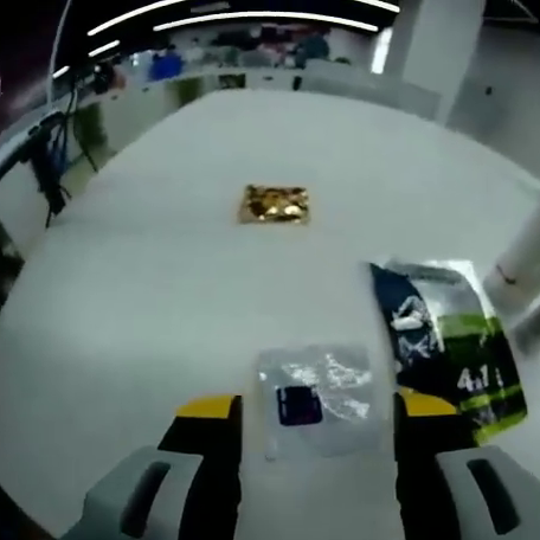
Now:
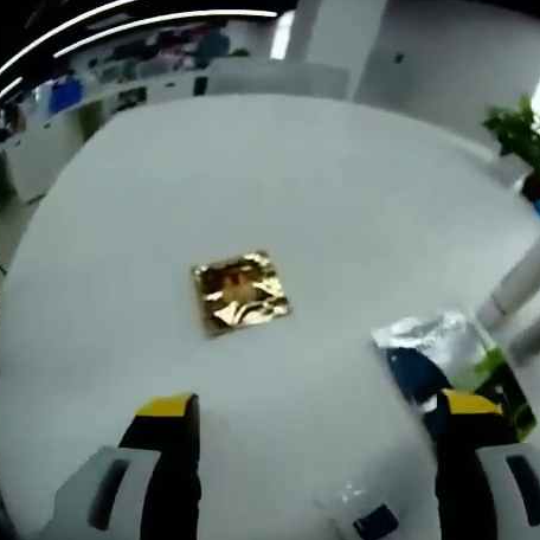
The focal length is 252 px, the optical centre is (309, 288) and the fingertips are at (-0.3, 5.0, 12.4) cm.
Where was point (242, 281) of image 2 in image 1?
[280, 199]
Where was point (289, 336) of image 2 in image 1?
[301, 238]
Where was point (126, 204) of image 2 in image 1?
[210, 146]
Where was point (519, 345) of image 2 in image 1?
[523, 327]
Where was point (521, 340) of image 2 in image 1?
[526, 323]
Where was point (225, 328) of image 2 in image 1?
[253, 221]
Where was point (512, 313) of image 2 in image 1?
[517, 287]
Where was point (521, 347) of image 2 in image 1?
[525, 329]
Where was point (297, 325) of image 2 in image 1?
[310, 232]
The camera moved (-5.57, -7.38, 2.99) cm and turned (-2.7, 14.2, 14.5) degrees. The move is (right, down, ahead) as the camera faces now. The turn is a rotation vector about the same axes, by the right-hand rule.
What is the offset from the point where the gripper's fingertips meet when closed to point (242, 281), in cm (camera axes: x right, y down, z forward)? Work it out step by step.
Match in image 1: (280, 199)
Lens distortion: small
With the camera's turn undone = (280, 199) rotated by (2.7, -14.2, -14.5) degrees = (187, 198)
Parallax in y = 198 - 281 = -83 px
Pixels from centre = 198 - 288 = -90 px
Depth = (focal length * move down - pixels from centre * move ahead) / parallax = (252 * (-7.38) - (-90) * 2.99) / (-83) = (-1859.76 - (-269.1)) / (-83) = -1590.66 / (-83) = 19.2 cm
Right of the camera ≈ -5.3 cm
Down from the camera ≈ -0.6 cm
From the fingertips = (right, down, depth) - fingertips = (-5.3, -0.6, 19.2) - (-0.3, 5.0, 12.4) = (-5.0, -5.6, 6.8) cm
Is that point where the fingertips would close? no
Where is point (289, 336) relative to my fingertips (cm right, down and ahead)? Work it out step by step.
Match in image 1: (301, 238)
Lens distortion: small
With the camera's turn undone = (301, 238) rotated by (2.7, -14.2, -14.5) degrees = (222, 235)
Parallax in y = 235 - 336 = -101 px
Pixels from centre = 235 - 288 = -53 px
Depth = (focal length * move down - pixels from centre * move ahead) / parallax = (252 * (-7.38) - (-53) * 2.99) / (-101) = (-1859.76 - (-158.47)) / (-101) = -1701.29 / (-101) = 16.8 cm
Right of the camera = (x - centre x) * depth / focal length = (289 - 309) * 16.8 / 252 = -1.3 cm
Down from the camera = (y - centre y) * depth / focal length = (336 - 288) * 16.8 / 252 = 3.2 cm
From the fingertips = (right, down, depth) - fingertips = (-1.3, 3.2, 16.8) - (-0.3, 5.0, 12.4) = (-1.0, -1.8, 4.4) cm
Is that point where the fingertips would close? no
